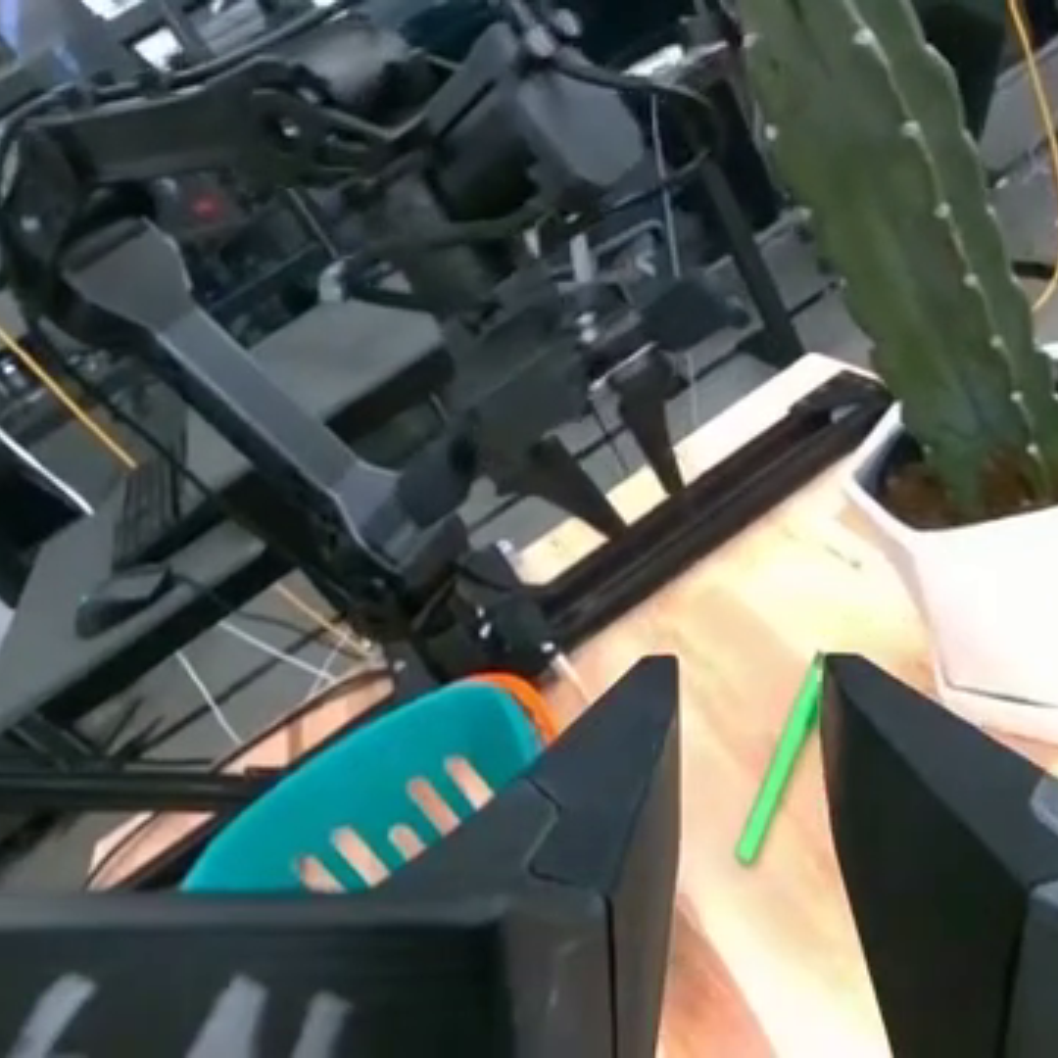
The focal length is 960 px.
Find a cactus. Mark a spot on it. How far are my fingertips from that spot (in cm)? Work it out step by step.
Where the fingertips would meet: pixel (763, 690), depth ≈ 10.9 cm
Cactus: pixel (850, 83), depth ≈ 31.1 cm
Ahead = object depth − fingertip depth = 31.1 − 10.9 = 20.2 cm
Right of the fingertips ≈ 4.8 cm
Down from the fingertips ≈ -16.4 cm
Straight-line distance = √(ahead² + right² + down²) = √(20.2² + 4.8² + (-16.4)²) = 26.5 cm
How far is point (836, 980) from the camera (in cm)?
41.2
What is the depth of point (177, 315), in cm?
57.4
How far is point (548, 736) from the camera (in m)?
0.505
